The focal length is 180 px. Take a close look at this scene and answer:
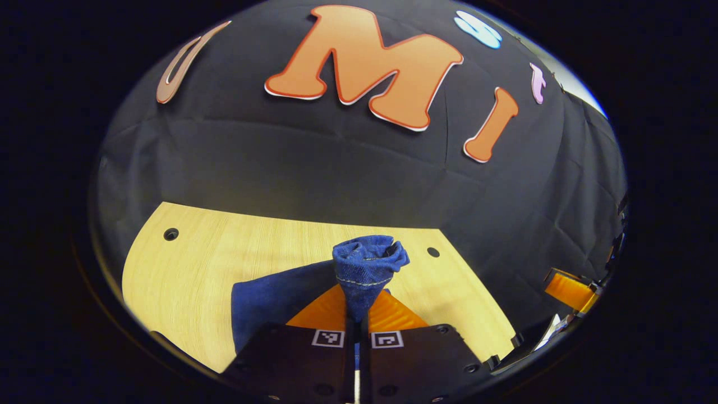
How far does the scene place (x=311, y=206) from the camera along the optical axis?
0.532 metres

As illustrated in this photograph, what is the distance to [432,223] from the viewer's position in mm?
657

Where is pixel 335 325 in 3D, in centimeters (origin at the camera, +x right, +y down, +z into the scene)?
(-1.2, 7.0, 7.5)

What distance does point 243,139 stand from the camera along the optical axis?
1.063 ft

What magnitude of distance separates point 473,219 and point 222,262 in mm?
891

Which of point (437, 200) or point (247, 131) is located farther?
point (437, 200)

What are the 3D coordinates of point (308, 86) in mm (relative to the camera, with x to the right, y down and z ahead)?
(-101, -274, 269)

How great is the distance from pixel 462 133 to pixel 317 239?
0.562m

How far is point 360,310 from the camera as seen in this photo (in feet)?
0.287

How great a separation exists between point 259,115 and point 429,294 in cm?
65.2

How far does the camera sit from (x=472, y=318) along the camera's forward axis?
1.170 feet

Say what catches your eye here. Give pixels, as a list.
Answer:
- dark blue denim jeans [367, 264]

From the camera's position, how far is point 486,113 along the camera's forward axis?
33.6 cm

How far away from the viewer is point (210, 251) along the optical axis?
36.1 centimetres

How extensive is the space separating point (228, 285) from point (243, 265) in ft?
0.273

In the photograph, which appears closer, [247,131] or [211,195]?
[247,131]

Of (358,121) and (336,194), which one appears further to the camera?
(336,194)

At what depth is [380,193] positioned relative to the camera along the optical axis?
51.6cm
